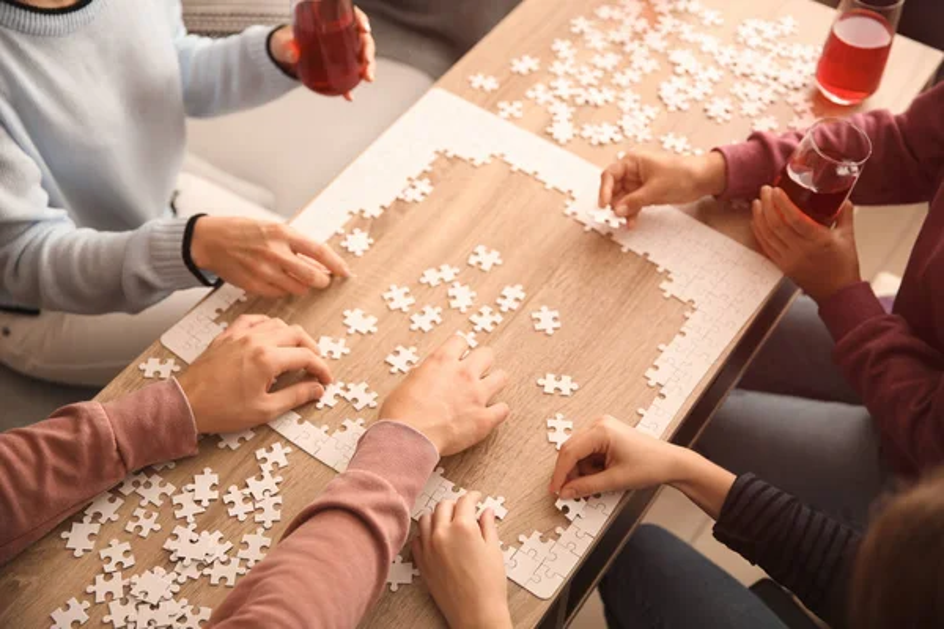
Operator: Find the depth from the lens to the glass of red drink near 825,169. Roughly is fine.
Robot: Depth: 127 centimetres.
